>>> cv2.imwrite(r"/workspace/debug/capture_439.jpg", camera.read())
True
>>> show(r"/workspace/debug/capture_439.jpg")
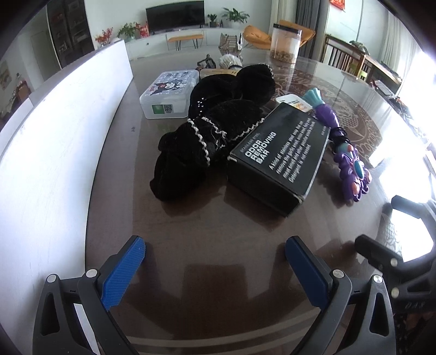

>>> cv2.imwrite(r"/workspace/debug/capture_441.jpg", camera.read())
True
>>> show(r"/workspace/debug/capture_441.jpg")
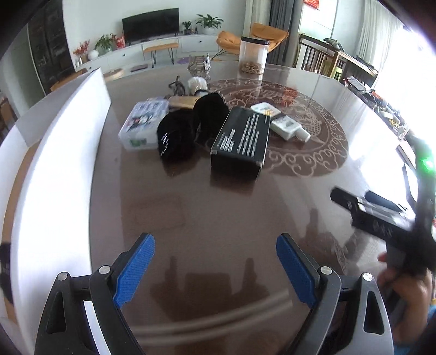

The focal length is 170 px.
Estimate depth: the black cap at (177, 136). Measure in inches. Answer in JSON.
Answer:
{"value_in": 7.6}
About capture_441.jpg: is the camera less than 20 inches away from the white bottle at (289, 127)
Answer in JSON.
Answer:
{"value": true}
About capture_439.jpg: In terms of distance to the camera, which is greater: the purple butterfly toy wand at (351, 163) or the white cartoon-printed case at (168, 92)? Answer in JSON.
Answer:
{"value": "white cartoon-printed case"}
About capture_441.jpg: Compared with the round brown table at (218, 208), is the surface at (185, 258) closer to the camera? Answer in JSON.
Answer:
{"value": true}
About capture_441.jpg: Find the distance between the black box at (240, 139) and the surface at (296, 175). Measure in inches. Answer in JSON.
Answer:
{"value_in": 3.8}
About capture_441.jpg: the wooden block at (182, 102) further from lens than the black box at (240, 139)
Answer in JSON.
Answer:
{"value": true}
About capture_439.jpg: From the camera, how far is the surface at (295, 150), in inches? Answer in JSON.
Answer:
{"value_in": 4.6}
